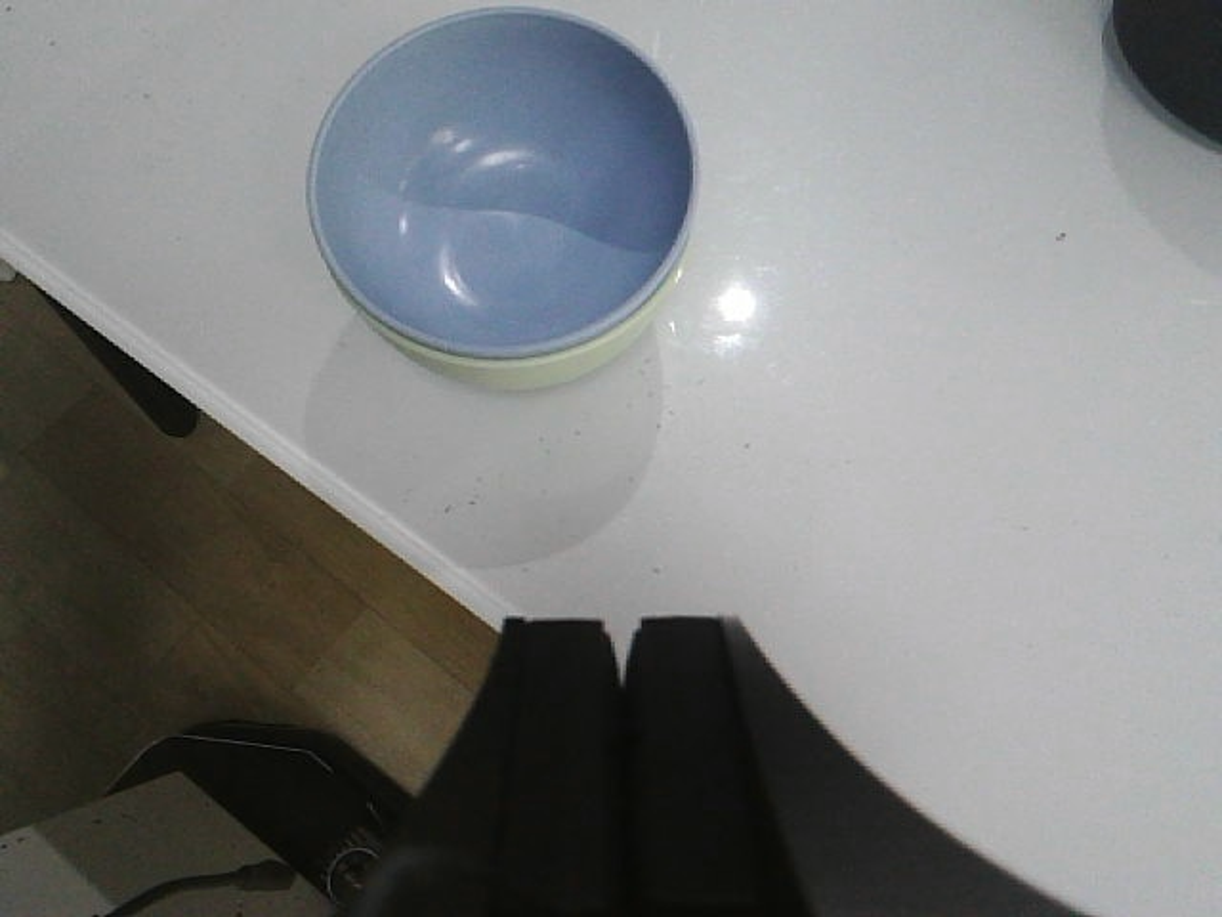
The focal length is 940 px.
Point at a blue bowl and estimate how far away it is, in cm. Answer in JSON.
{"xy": [503, 167], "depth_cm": 38.5}
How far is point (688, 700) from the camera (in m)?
0.098
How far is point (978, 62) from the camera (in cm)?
44.8
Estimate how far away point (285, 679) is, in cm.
108.9
